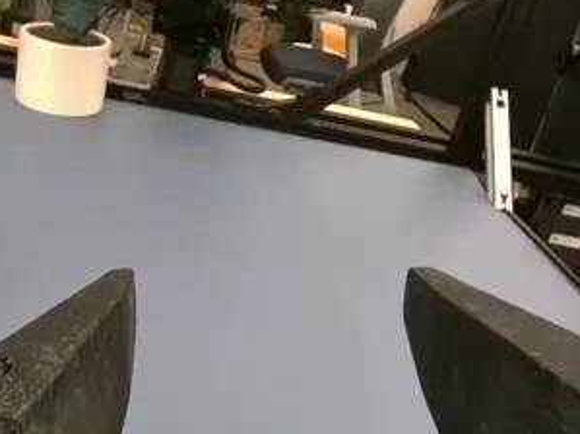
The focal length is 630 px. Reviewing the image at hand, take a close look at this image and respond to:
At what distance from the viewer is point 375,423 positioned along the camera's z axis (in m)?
0.363

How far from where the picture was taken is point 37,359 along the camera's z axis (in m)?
0.069

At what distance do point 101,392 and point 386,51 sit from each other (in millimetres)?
735

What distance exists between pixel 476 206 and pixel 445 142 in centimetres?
15.1

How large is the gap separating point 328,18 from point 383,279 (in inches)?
82.49

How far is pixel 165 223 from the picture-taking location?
1.624 ft

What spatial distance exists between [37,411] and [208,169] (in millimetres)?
564

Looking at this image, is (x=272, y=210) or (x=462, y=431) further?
(x=272, y=210)

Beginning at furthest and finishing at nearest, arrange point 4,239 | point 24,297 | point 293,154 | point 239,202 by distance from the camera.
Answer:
point 293,154 → point 239,202 → point 4,239 → point 24,297

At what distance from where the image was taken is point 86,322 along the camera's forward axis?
0.080m

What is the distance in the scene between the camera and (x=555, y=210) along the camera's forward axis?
857 mm

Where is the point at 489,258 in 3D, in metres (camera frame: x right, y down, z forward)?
(0.181, 0.038, 0.604)

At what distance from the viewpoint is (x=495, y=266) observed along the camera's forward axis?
59.3cm

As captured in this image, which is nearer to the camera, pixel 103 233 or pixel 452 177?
pixel 103 233

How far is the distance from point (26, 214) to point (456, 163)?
0.571m

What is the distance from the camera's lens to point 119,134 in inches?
24.92

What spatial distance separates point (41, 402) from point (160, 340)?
0.314 m

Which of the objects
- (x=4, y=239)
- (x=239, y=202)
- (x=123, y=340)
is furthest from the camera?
(x=239, y=202)

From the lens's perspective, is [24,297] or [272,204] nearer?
[24,297]

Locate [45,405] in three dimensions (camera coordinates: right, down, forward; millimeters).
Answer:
(-25, 19, 62)

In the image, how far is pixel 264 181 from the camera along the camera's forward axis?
63.1 cm

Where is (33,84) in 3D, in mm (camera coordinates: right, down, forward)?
(-270, -140, 629)

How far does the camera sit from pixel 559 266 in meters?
0.626
